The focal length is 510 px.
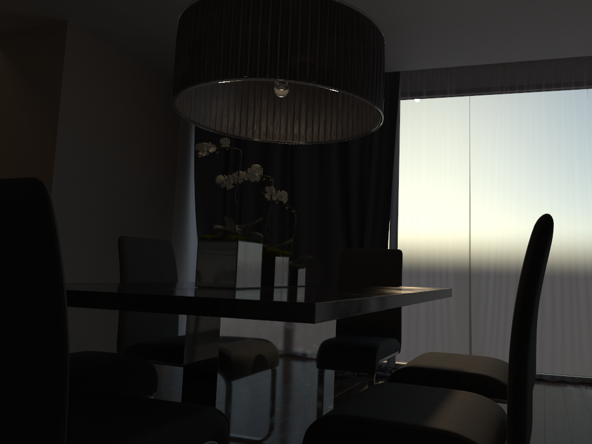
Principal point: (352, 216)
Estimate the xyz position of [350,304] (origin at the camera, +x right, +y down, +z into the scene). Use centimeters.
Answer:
(0, 20, 117)

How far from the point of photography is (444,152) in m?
4.47

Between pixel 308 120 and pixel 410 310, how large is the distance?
2806 mm

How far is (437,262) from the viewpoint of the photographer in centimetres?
443

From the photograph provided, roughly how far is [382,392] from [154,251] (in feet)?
5.31

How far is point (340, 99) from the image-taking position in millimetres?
1775

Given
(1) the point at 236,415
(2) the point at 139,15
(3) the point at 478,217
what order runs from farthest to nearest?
(3) the point at 478,217
(2) the point at 139,15
(1) the point at 236,415

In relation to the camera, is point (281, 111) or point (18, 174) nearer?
point (281, 111)

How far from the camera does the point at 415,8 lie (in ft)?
10.6

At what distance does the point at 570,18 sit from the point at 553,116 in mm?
1128

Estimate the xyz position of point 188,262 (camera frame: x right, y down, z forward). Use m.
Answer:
(-1.57, 0.43, 4.89)

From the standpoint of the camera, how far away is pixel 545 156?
4285 millimetres

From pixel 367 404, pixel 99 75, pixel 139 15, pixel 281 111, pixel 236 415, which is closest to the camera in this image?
pixel 367 404

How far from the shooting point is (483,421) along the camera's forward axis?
1.24m

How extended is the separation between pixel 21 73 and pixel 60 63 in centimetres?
38

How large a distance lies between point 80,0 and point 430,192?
299cm

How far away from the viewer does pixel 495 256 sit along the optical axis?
14.2ft

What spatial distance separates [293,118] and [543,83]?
311 cm

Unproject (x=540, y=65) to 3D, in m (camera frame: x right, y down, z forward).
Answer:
(1.63, -1.30, 4.38)

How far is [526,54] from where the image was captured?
3836mm

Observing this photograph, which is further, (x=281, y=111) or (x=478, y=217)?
(x=478, y=217)

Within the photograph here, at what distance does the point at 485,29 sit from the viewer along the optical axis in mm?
3471

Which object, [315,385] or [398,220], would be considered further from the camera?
[398,220]
